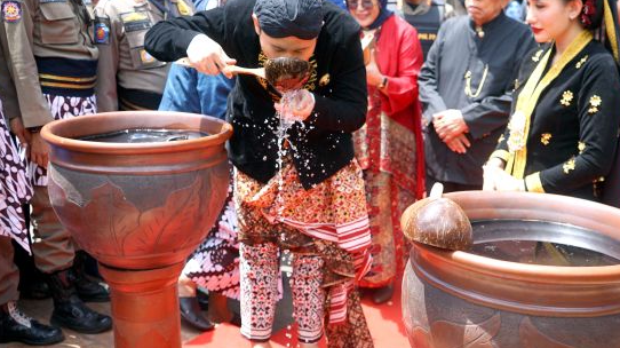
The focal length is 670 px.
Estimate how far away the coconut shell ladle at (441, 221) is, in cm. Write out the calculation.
Edge pixels: (419, 200), (462, 250)
True size ≈ 14.5 cm
Size in pixels = √((462 − 419)² + (250 − 200)²) = 66 px
Distance from the camera = focal length × true size ÷ size in pixels = 670 × 14.5 ÷ 66 = 147.2 cm
